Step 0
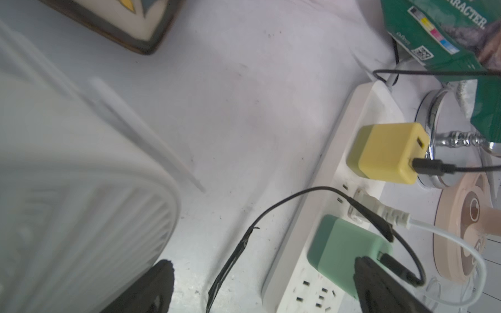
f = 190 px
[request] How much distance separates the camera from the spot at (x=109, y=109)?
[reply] approximately 109 millimetres
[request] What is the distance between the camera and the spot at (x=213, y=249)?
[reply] approximately 144 millimetres
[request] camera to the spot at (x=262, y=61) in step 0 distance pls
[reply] approximately 151 millimetres
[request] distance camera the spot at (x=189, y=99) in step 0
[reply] approximately 129 millimetres
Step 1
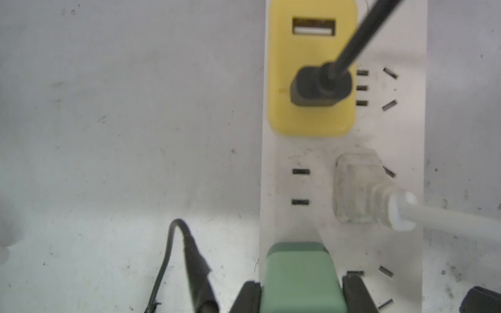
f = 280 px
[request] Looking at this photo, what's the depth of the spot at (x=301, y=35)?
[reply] approximately 100 millimetres
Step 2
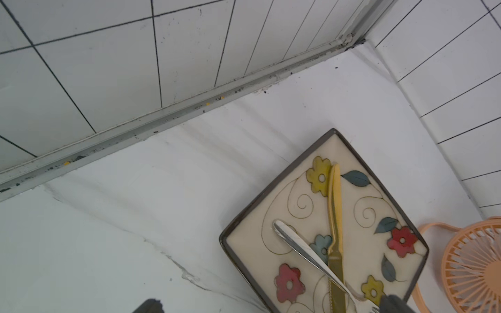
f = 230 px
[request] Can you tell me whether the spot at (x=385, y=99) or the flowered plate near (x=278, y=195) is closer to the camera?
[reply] the flowered plate near (x=278, y=195)
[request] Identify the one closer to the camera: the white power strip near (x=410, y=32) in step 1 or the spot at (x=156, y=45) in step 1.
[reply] the white power strip near (x=410, y=32) in step 1
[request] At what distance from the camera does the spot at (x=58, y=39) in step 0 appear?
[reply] approximately 97 millimetres
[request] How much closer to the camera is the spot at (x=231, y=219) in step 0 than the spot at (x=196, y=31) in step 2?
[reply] 108 millimetres
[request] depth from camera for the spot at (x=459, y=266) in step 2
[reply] approximately 316 millimetres
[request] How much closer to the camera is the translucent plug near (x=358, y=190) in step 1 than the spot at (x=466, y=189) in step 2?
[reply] 317 millimetres
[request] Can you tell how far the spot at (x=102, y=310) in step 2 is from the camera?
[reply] approximately 201 millimetres
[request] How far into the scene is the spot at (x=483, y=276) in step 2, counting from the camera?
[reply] approximately 294 millimetres
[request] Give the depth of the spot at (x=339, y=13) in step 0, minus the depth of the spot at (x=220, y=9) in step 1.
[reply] 45 millimetres
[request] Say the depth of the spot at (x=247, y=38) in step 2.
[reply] approximately 307 millimetres
